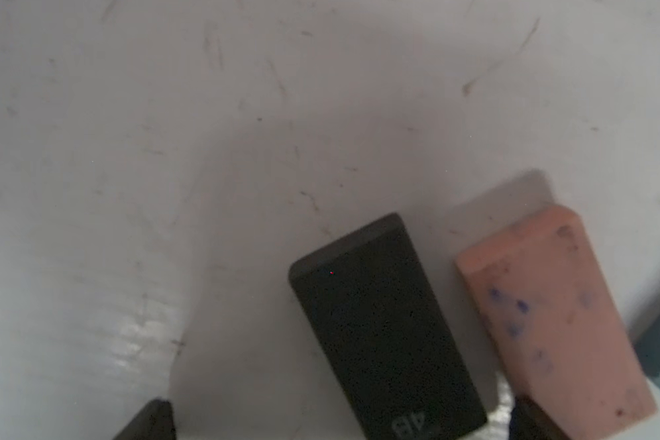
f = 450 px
Which direction, left or right in the image, do you nudge the black eraser @ (362,288) to move it nearer the pink eraser @ (531,272)?
=> right
An arm moving in from the image's left side grabs the first object it reaches horizontally. Which is it, the pink eraser @ (531,272) or the black eraser @ (362,288)?
=> the black eraser
